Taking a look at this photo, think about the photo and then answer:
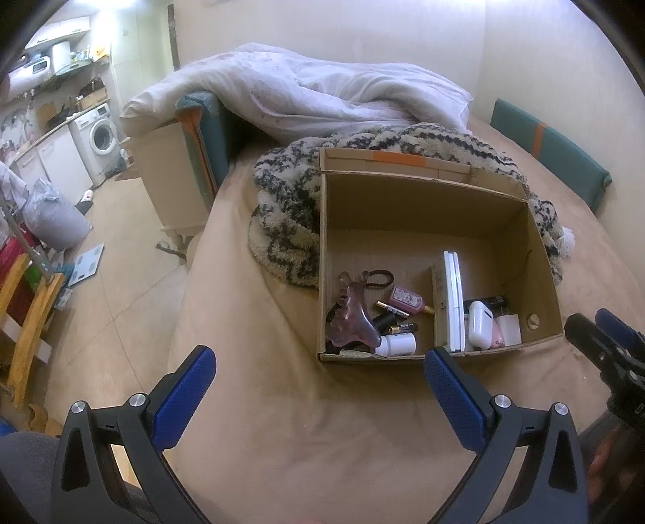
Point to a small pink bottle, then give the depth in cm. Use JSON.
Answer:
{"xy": [405, 300], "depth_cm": 28.2}

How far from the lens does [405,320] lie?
0.28m

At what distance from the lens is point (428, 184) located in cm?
24.8

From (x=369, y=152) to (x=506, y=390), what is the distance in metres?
0.42

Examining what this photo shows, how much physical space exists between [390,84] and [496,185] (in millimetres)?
473

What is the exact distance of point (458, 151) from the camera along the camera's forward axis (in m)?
0.42

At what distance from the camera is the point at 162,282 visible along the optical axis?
2.994 feet

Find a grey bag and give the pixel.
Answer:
(55,218)

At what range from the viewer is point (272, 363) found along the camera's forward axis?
254 millimetres

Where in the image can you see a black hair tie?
[381,278]

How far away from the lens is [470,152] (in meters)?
0.43

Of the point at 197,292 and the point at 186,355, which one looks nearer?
the point at 186,355

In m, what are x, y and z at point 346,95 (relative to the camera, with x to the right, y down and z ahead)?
(0.082, -0.547, 0.614)

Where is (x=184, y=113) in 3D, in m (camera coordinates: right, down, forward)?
(-0.270, -0.319, 0.364)

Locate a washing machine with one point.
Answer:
(101, 135)

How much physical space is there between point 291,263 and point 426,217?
0.616ft

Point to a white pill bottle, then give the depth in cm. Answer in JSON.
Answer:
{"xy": [397, 345], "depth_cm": 25.0}

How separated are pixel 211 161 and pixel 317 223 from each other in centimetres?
32.8

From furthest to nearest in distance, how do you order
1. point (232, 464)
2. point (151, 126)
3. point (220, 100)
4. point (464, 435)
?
point (151, 126), point (220, 100), point (232, 464), point (464, 435)

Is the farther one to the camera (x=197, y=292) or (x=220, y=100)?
(x=220, y=100)

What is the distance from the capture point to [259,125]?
1.620 ft

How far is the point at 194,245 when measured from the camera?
2.795 ft
